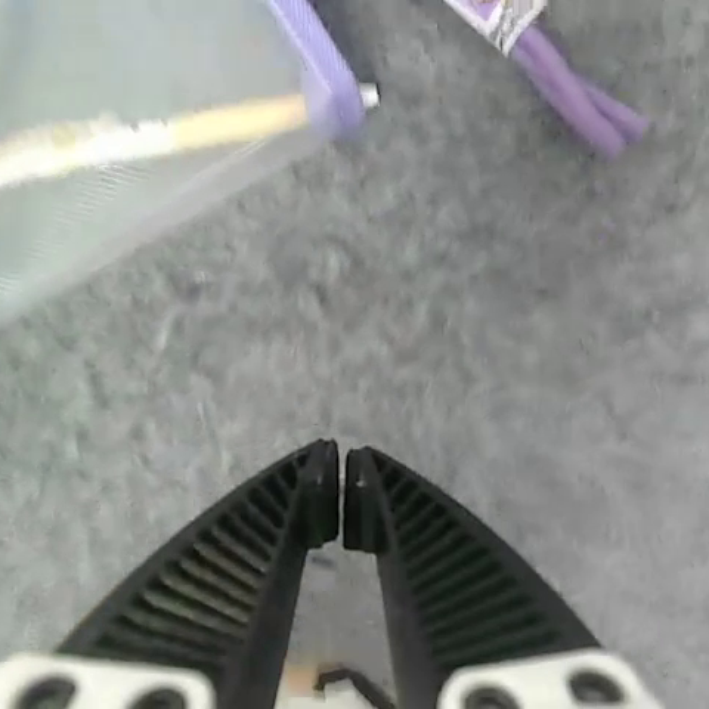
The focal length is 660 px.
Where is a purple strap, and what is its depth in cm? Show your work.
Position in the image: (597, 117)
Opposite edges: (515, 44), (631, 142)
Size in pixels = √((631 - 515)² + (142 - 44)²) = 152 px
Physical size ≈ 5.5 cm
Distance from the camera = focal length × physical size / size in pixels = 660 × 5.5 / 152 = 23.9 cm
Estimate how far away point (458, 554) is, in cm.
10.1
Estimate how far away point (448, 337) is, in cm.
24.4
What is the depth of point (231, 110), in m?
0.234
